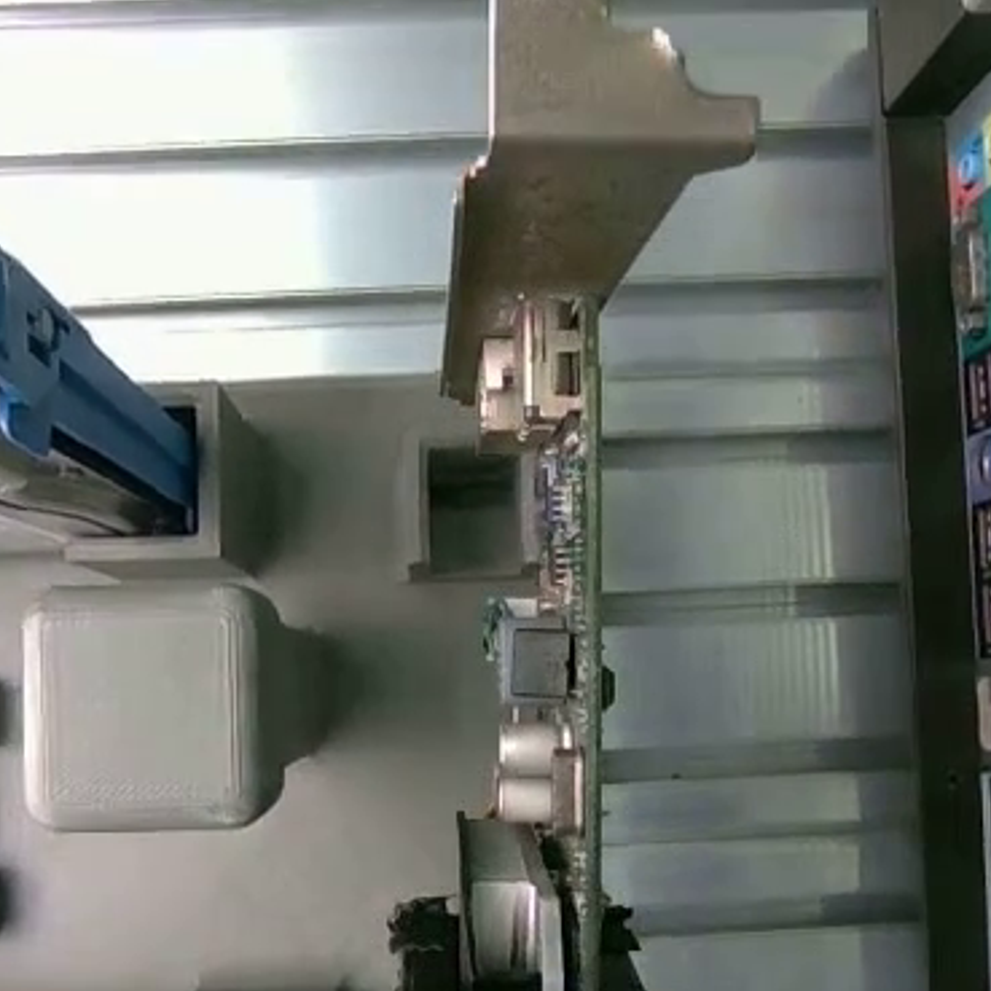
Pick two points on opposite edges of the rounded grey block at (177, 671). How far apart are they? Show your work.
Physical size ≈ 2.9 cm
Opposite edges: (177, 578), (177, 831)
Apparent size = 831 − 578 = 253 px
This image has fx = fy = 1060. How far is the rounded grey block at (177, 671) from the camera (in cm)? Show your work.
Distance = focal length × physical size / apparent size = 1060 × 2.9 / 253 = 12.2 cm
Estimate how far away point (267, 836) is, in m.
0.26
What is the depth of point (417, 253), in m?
0.27
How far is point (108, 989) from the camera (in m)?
0.26
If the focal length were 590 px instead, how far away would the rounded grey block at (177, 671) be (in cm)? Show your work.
Distance = focal length × physical size / apparent size = 590 × 2.9 / 253 = 6.8 cm
